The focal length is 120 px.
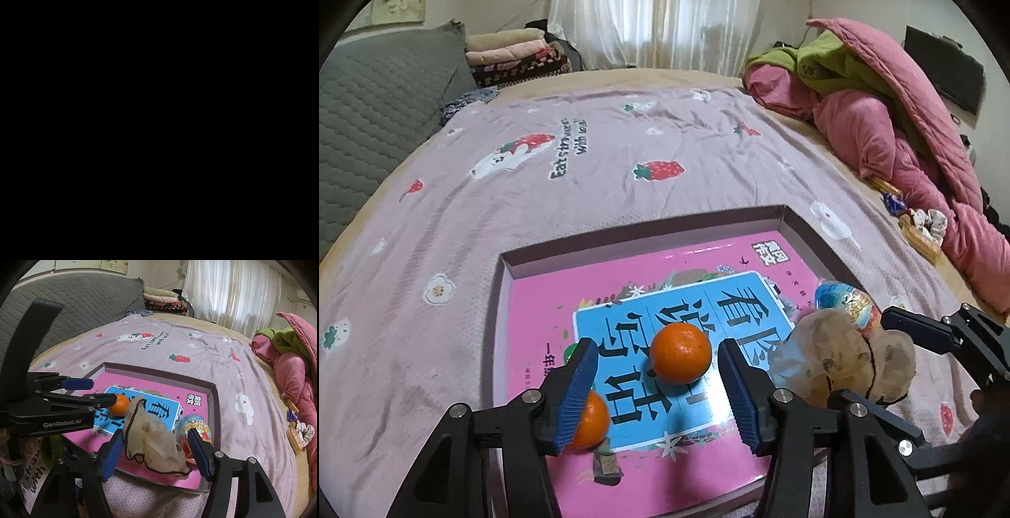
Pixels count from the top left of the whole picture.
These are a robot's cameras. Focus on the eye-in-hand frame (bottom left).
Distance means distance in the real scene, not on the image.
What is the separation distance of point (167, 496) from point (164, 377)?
247mm

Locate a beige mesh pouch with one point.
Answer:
(156,439)

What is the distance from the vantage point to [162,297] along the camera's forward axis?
1.304 m

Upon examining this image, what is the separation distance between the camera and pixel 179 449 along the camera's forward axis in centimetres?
10.9

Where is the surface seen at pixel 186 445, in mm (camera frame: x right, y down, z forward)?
(35, 56, 136)

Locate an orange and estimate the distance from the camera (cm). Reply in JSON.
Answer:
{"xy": [119, 408], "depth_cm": 19.7}

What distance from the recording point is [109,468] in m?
0.069

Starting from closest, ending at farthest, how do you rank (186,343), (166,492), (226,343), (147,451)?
(147,451) → (166,492) → (186,343) → (226,343)

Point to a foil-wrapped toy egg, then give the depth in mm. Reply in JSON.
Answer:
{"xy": [203, 428], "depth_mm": 144}

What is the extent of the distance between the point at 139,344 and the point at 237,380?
15.34 inches

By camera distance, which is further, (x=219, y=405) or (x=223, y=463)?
(x=219, y=405)

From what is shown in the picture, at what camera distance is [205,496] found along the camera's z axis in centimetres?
11.9

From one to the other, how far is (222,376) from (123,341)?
0.422 m

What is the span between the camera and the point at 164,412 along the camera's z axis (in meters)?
0.227

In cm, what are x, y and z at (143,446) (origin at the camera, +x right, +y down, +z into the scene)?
(-1.3, 4.5, 10.9)

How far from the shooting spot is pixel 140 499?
11.9 cm

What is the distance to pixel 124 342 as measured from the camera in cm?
46.4

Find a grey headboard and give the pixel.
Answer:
(69, 309)

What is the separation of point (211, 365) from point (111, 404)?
0.359m

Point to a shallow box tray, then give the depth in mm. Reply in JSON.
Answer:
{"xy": [158, 374], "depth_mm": 291}

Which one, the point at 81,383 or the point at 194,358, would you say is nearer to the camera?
the point at 81,383

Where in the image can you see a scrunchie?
[297, 433]

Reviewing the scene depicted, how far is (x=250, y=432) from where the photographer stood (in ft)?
0.647
